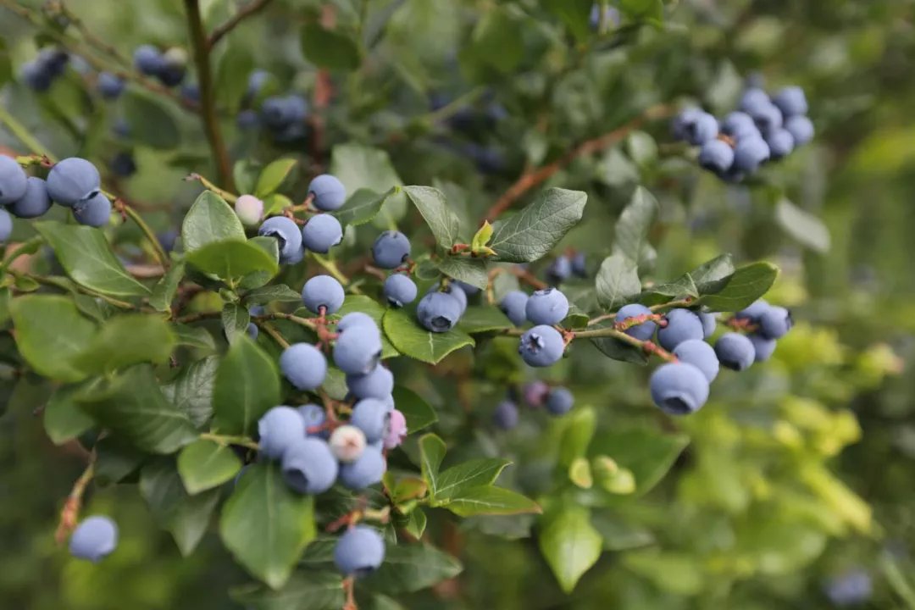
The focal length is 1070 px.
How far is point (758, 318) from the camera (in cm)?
30.8
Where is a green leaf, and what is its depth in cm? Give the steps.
Location: (267, 524)
Edge pixels: (260, 462), (274, 588)
Span in the image = sqrt((274 - 260)^2 + (588 - 462)^2) = 127 px
Real span ≈ 2.9 cm
Depth = focal length * real span / span in the image = 1070 * 2.9 / 127 = 24.4 cm
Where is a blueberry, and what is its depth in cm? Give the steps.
Location: (679, 388)
Edge pixels: (649, 380), (707, 395)
Span in the image = sqrt((707 - 649)^2 + (395 - 380)^2) = 60 px
Real span ≈ 1.5 cm
Depth = focal length * real span / span in the image = 1070 * 1.5 / 60 = 26.8 cm
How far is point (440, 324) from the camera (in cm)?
28.7
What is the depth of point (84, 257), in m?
0.269
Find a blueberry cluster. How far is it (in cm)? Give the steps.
Location: (698, 353)
Edge pixels: (652, 373), (790, 327)
Span in the image = sqrt((790 - 652)^2 + (373 - 327)^2) = 145 px
Real span ≈ 3.9 cm
Depth = focal length * real span / span in the image = 1070 * 3.9 / 145 = 28.8 cm
